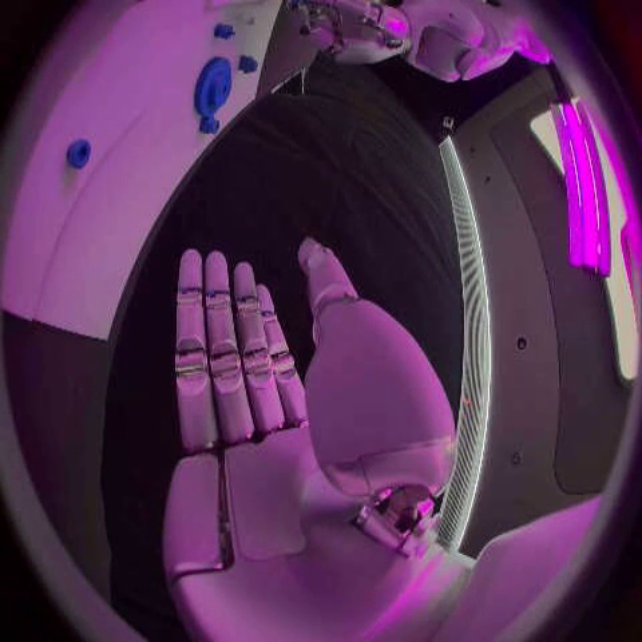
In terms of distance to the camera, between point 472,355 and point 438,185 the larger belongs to point 438,185.
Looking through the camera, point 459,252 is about 1.238 m away.
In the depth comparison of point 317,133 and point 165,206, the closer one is point 165,206.
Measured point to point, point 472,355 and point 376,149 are 1.297 m apart.
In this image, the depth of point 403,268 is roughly 0.837 m.
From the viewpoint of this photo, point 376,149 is 0.949 m away.
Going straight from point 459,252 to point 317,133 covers 1.373 m.
